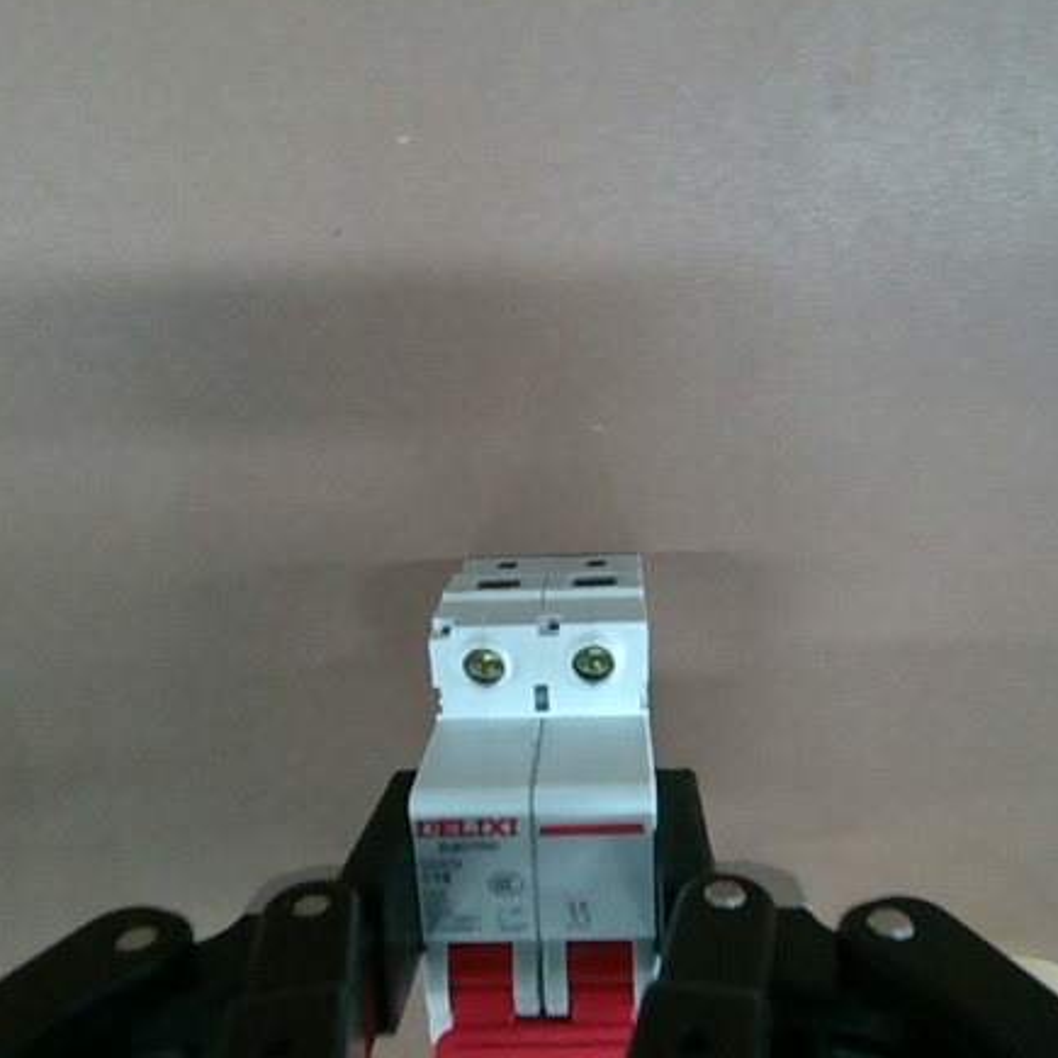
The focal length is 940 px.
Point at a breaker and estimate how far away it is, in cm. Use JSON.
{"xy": [536, 789], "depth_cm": 14.0}
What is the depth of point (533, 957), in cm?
14.0
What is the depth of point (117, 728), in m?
0.20
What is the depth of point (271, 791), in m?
0.20
